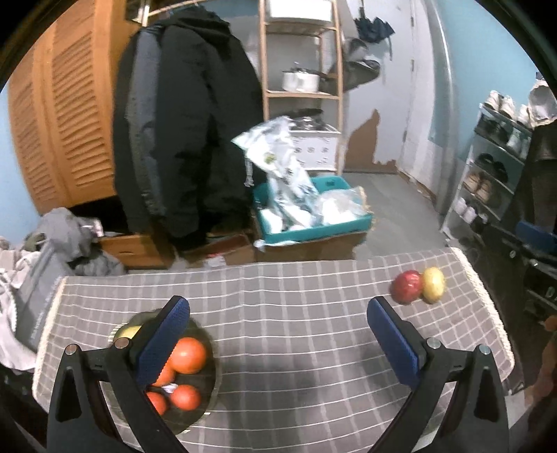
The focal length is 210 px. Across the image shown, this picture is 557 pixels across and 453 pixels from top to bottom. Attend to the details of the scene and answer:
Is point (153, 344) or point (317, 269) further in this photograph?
point (317, 269)

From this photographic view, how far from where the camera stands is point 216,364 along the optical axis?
26.3 centimetres

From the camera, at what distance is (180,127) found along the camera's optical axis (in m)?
0.467

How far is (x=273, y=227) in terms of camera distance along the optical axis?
0.651m

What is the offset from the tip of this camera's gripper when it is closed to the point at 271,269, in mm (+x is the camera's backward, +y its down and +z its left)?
(-312, 36, 12)

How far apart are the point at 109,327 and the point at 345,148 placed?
1.819 metres

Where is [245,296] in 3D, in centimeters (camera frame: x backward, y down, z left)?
(-39.2, 11.5, 6.1)

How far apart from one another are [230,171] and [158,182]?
0.223 meters

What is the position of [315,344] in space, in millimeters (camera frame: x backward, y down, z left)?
(-334, 189, -67)

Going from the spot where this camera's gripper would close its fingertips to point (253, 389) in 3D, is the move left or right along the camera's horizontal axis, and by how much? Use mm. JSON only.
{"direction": "left", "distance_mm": 35}

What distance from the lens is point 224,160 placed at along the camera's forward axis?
1.992ft

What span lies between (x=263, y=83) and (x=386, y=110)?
51.18 inches

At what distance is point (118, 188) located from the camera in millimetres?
549

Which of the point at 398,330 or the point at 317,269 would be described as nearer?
the point at 398,330

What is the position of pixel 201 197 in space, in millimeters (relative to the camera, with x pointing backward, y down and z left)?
(-674, -128, 253)

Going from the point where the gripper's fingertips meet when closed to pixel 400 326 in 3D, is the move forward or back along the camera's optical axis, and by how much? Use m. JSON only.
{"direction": "back", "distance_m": 0.056}

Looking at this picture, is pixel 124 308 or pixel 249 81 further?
pixel 249 81

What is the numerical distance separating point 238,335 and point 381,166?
6.212ft

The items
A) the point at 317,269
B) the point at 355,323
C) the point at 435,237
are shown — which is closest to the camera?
the point at 355,323

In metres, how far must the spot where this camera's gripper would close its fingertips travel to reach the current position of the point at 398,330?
0.077

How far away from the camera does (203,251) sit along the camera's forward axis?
845 mm

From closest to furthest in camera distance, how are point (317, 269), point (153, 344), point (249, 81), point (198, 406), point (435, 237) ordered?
point (153, 344)
point (198, 406)
point (317, 269)
point (249, 81)
point (435, 237)

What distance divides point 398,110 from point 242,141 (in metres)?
1.619

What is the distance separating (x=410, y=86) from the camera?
47.40 inches

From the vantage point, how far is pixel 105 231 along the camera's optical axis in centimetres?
79.8

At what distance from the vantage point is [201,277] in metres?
0.427

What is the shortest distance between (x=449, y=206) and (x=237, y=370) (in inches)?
65.75
